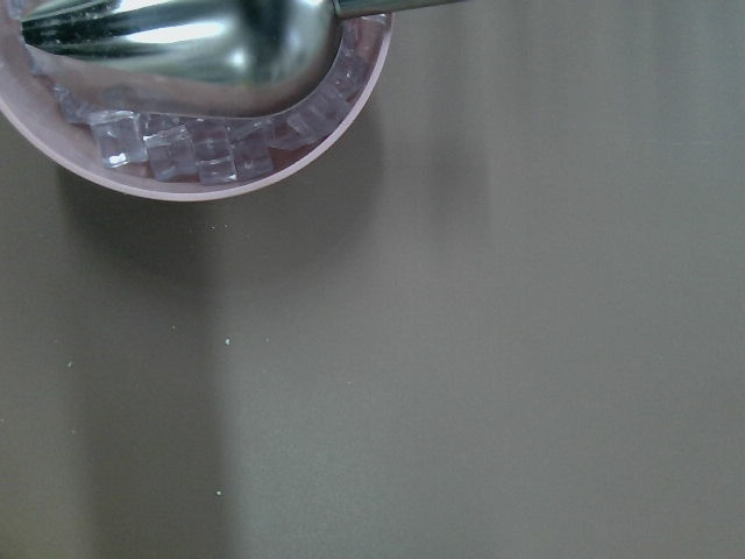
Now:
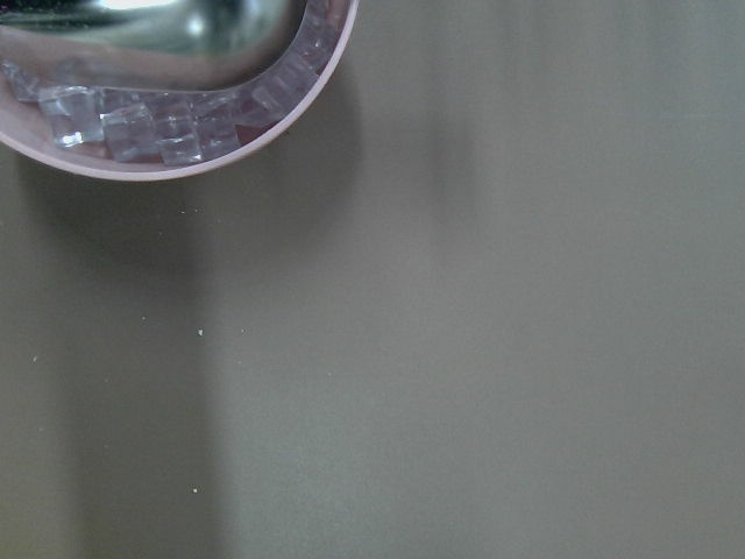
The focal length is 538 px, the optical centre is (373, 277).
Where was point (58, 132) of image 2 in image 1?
[106, 153]
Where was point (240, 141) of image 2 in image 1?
[273, 163]
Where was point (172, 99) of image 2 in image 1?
[211, 124]
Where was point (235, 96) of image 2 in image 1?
[270, 121]
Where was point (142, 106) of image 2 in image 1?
[182, 129]
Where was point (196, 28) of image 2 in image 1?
[239, 61]
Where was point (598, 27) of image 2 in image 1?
[608, 58]
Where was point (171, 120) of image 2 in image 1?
[209, 143]
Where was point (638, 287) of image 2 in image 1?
[643, 304]
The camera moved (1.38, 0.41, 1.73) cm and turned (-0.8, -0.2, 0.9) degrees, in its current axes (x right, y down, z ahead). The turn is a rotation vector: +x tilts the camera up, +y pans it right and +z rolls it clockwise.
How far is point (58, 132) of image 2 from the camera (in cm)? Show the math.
In image 1: (106, 153)
Lens distortion: small
Without the rotation = (106, 153) rotated by (0.8, 0.2, -0.9) degrees = (105, 149)
Parallax in x = 105 - 58 = 47 px
Pixels from centre = 105 - 373 = -268 px
Depth = (focal length * move right - pixels from centre * move ahead) / parallax = (538 * 1.38 - (-268) * 1.73) / 47 = (742.44 - (-463.64)) / 47 = 1206.08 / 47 = 25.7 cm
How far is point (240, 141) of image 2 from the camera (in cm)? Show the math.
In image 1: (273, 163)
Lens distortion: small
Without the rotation = (273, 163) rotated by (0.8, 0.2, -0.9) degrees = (273, 157)
Parallax in x = 273 - 240 = 33 px
Pixels from centre = 273 - 373 = -100 px
Depth = (focal length * move right - pixels from centre * move ahead) / parallax = (538 * 1.38 - (-100) * 1.73) / 33 = (742.44 - (-173)) / 33 = 915.44 / 33 = 27.7 cm
